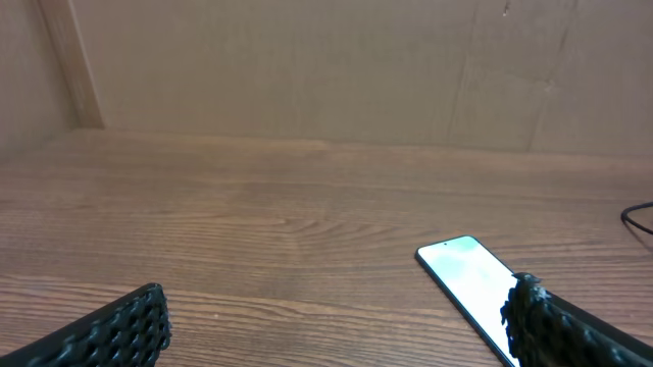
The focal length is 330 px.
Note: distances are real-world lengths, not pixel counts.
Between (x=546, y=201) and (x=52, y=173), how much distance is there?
0.72 meters

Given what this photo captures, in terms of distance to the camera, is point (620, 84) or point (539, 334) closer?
point (539, 334)

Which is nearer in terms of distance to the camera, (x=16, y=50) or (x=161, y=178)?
(x=161, y=178)

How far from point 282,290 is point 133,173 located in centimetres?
33.6

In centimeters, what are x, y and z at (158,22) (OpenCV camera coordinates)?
(-28.4, -27.2, 55.3)

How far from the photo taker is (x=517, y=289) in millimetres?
90

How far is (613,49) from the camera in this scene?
0.51 metres

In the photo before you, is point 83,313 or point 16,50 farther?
point 16,50

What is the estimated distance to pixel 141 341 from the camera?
0.266 ft

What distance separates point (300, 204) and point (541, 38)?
0.46m

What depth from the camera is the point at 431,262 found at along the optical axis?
1.105 feet

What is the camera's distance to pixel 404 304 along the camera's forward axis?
301mm

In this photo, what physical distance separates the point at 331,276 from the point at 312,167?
232 millimetres

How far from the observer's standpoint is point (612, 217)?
0.42 m

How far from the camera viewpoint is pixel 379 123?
0.60 metres

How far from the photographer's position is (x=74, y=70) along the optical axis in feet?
1.99

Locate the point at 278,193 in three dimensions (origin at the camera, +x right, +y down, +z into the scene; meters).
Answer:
(-0.068, 0.013, 0.461)

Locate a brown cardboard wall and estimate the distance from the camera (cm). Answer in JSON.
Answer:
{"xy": [305, 70], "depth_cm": 57.1}
